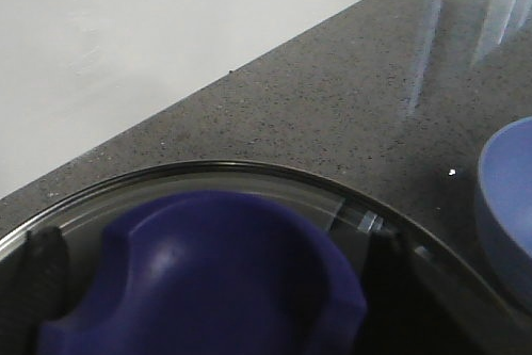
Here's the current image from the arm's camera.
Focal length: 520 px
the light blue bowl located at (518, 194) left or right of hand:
right
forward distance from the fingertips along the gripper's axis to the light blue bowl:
206 mm
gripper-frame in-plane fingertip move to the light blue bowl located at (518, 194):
right 198 mm; down 96 mm
